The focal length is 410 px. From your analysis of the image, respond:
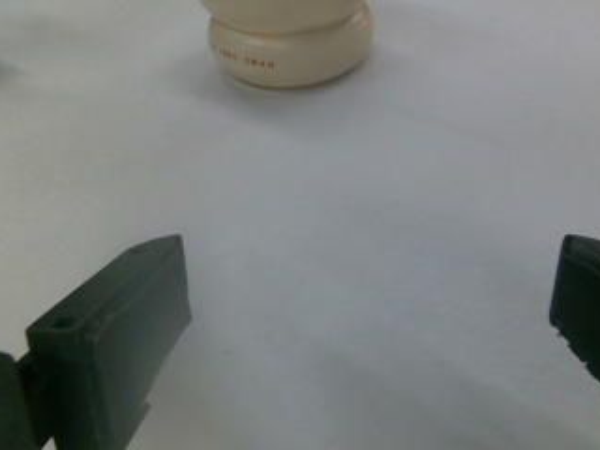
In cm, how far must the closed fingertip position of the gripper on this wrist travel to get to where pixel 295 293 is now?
4.7

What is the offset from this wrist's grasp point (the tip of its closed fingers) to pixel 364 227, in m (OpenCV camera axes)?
(0.009, -0.005, 0.055)

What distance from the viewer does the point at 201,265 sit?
164 millimetres

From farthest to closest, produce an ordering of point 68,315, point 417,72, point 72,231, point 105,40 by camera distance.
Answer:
point 105,40 > point 417,72 > point 72,231 > point 68,315

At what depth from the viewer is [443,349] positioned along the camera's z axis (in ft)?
0.425

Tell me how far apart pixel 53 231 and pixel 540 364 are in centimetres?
19.7

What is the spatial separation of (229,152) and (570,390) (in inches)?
6.78

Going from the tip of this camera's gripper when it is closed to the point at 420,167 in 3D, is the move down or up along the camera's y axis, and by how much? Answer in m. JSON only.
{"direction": "up", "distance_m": 0.033}

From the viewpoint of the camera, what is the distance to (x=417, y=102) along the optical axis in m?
0.221

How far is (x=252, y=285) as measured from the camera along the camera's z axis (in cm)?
15.5

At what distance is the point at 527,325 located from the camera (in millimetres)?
131

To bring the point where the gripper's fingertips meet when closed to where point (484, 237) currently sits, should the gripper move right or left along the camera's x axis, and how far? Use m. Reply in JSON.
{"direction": "right", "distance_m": 0.056}

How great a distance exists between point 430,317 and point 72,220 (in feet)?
0.518

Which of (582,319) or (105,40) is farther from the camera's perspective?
(105,40)

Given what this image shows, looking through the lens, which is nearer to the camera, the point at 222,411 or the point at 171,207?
the point at 222,411

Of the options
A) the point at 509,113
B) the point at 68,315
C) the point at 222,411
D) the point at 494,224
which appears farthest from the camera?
the point at 509,113

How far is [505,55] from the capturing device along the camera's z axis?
0.808ft

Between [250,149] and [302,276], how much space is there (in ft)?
0.272

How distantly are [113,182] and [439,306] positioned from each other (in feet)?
0.524

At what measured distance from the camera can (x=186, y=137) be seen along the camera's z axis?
0.220 m

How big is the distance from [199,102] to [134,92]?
4.6cm

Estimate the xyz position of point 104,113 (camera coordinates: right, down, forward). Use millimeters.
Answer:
(-113, -65, 245)

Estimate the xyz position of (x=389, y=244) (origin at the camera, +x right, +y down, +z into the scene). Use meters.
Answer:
(0.036, 0.008, 0.160)

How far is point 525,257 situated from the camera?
0.148m

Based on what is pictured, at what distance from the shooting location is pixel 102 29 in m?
0.327

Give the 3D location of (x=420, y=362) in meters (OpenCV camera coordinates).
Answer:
(0.039, 0.044, 0.128)

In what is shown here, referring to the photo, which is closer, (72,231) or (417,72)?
(72,231)
